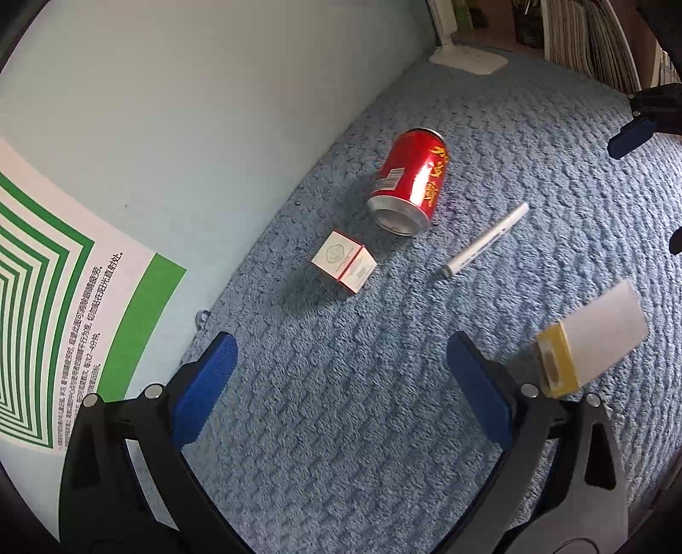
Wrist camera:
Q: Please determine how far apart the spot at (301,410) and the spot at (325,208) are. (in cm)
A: 24 centimetres
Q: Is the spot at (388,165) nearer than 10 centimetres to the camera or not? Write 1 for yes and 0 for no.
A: 0
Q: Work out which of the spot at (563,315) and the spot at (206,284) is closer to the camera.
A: the spot at (563,315)
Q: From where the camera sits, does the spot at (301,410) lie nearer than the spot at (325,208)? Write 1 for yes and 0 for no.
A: 1
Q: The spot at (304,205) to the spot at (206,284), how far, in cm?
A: 18 centimetres
